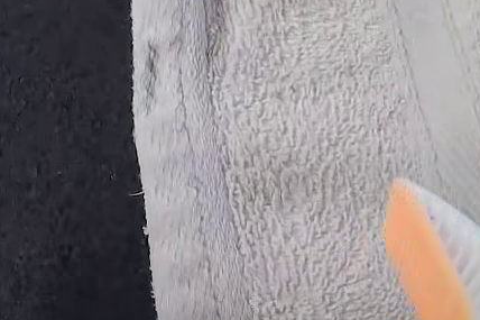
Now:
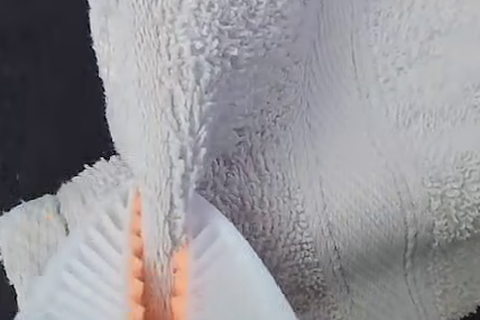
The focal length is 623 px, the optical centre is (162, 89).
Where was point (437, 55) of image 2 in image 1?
out of view
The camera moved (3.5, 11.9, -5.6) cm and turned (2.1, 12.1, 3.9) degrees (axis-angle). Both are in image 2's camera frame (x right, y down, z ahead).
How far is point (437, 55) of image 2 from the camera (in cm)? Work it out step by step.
Match in image 1: out of view, so can't triangulate
Estimated depth ≈ 14.5 cm
